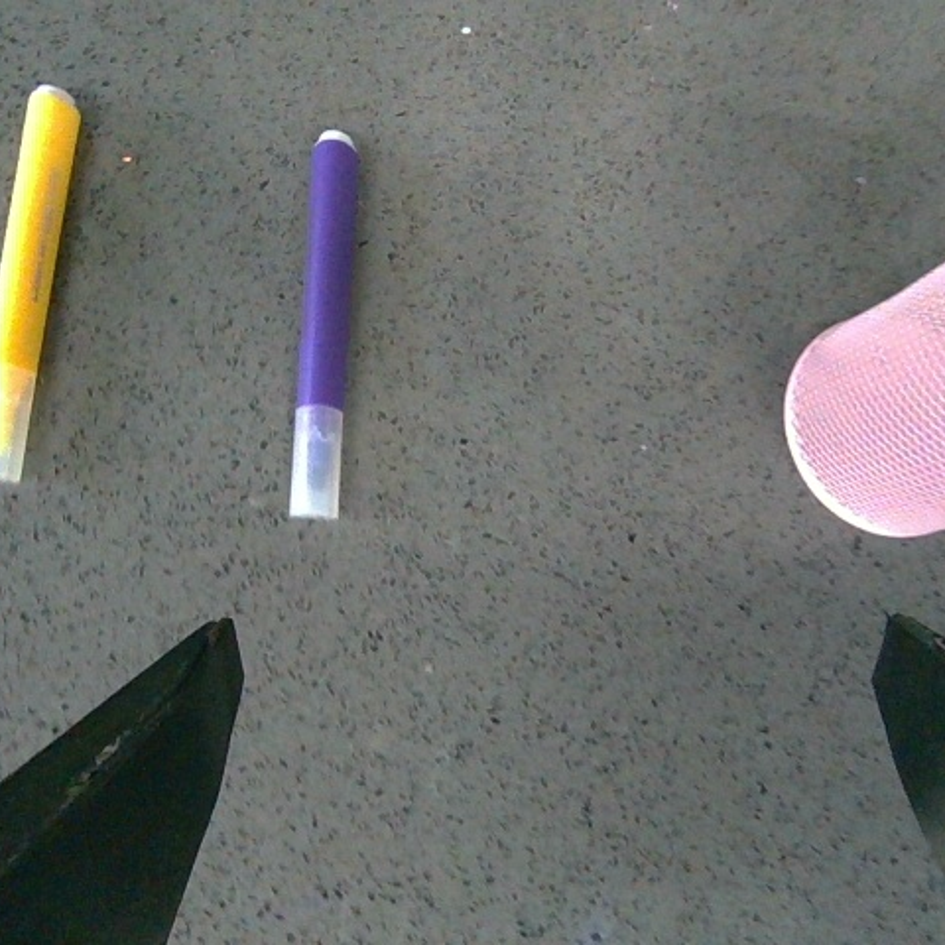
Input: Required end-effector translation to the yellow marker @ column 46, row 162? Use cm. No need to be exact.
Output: 15 cm to the left, 3 cm up, 19 cm forward
